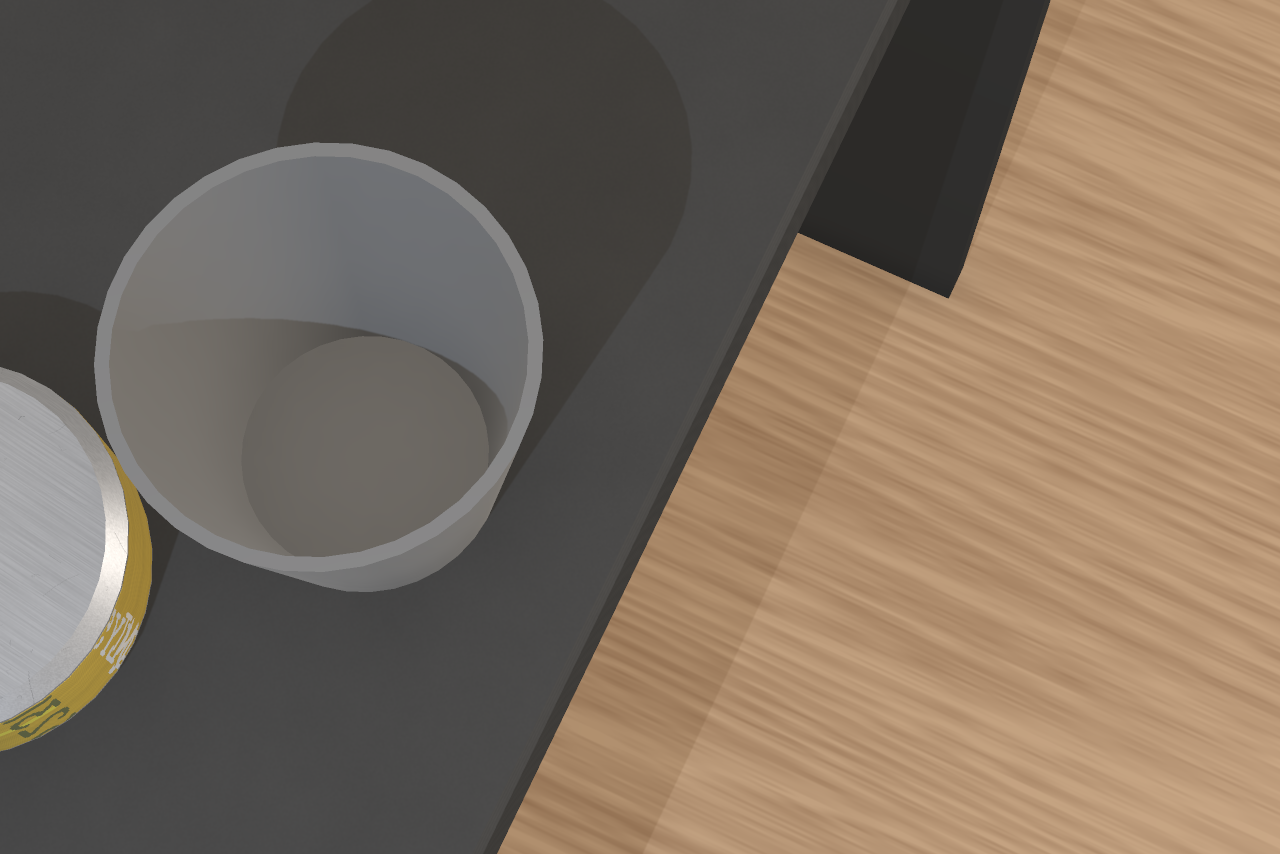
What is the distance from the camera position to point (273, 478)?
589mm

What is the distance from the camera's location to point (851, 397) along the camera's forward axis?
4.644 ft

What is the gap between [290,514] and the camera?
58.7 cm

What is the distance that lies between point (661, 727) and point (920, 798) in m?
0.142

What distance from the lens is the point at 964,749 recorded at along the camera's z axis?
136.2 centimetres

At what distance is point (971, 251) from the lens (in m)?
1.437

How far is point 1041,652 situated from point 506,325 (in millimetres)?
884

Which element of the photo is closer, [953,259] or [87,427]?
[87,427]

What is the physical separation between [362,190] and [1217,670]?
3.051 feet

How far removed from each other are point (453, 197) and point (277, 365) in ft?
0.297

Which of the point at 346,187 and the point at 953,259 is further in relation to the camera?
the point at 953,259

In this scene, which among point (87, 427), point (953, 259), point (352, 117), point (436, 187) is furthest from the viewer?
point (953, 259)

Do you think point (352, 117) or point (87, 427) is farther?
point (352, 117)

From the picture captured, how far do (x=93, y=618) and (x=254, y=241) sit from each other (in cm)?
8.8

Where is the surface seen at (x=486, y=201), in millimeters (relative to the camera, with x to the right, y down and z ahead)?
(-37, -54, 611)

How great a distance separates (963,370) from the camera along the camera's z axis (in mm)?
1419

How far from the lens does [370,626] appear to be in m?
0.584

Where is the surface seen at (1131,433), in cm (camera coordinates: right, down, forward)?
(27.1, 0.4, 140.8)

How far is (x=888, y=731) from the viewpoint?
136.5 cm

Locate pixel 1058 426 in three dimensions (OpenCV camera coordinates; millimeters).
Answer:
(231, 0, 1409)

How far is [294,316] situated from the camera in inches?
22.88

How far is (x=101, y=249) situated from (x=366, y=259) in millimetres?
82

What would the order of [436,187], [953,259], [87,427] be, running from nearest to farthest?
[436,187] < [87,427] < [953,259]
